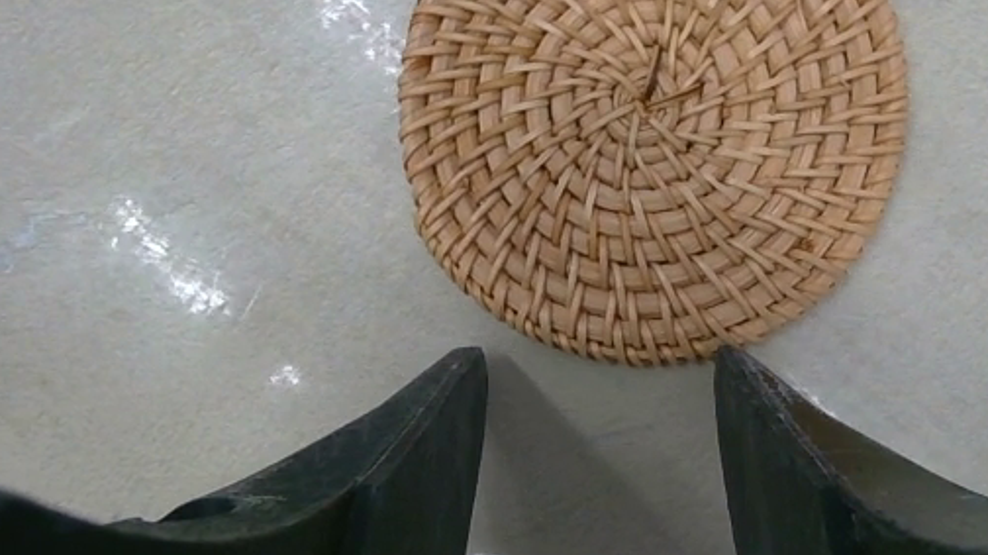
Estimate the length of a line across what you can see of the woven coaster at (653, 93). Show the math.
True size ≈ 9.8 cm
Opposite edges: (400, 102), (906, 102)
Size in the image = 906 - 400 = 506 px
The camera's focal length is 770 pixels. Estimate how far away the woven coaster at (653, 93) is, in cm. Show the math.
Distance from the camera = focal length * true size / size in the image = 770 * 9.8 / 506 = 14.9 cm
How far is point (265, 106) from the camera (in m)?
0.155
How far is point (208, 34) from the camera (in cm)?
15.5
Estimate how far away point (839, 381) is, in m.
0.152
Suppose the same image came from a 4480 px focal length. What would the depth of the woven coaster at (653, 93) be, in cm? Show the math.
Distance from the camera = focal length * true size / size in the image = 4480 * 9.8 / 506 = 86.8 cm
